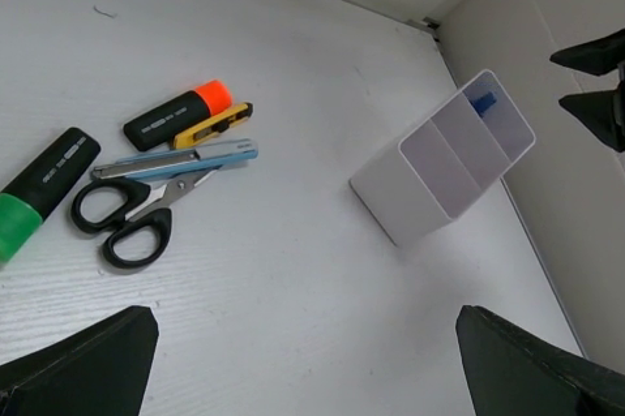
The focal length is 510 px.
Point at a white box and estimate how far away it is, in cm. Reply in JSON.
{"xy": [426, 196], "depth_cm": 48.9}
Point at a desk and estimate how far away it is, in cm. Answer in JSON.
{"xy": [295, 398], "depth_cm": 37.8}
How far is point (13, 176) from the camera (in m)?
0.306
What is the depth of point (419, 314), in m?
0.520
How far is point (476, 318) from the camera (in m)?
0.135
